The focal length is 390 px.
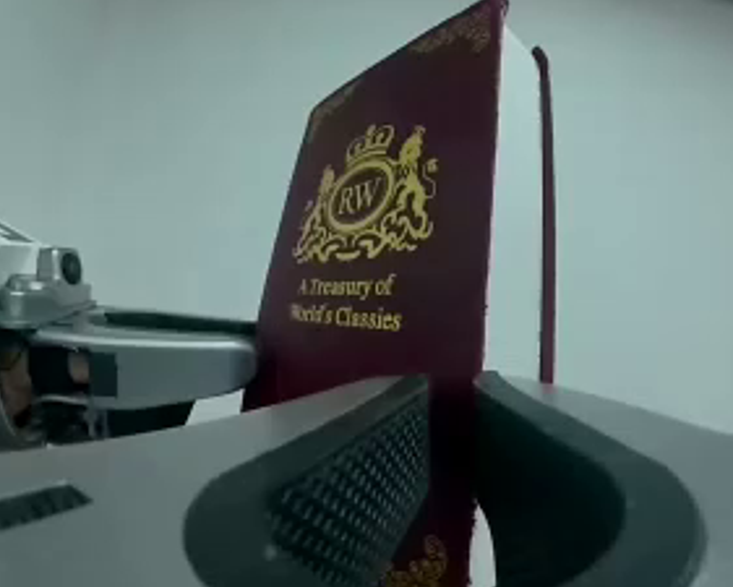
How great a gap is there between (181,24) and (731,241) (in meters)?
2.235

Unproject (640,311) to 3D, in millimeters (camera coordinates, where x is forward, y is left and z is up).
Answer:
(1144, -897, -107)

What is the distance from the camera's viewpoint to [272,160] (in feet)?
3.804

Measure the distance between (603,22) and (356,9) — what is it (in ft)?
3.300

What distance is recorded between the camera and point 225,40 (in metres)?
1.152

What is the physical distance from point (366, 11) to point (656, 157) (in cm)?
120.2

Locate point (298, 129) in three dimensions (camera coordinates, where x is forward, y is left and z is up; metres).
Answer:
(1.155, 0.224, 0.492)

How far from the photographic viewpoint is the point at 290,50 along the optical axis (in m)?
1.148

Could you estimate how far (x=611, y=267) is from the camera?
1143 millimetres

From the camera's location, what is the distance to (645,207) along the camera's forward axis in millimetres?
1136

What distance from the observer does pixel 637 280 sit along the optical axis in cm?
114.2

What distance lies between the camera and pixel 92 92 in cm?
116.0

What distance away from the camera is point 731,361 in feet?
3.740

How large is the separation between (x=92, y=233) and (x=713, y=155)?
2.274 m

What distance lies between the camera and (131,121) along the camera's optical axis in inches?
45.95

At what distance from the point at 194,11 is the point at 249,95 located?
42.7 centimetres

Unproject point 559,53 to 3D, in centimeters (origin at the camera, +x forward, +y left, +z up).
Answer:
(112.8, -68.8, 85.3)

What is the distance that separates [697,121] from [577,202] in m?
0.729
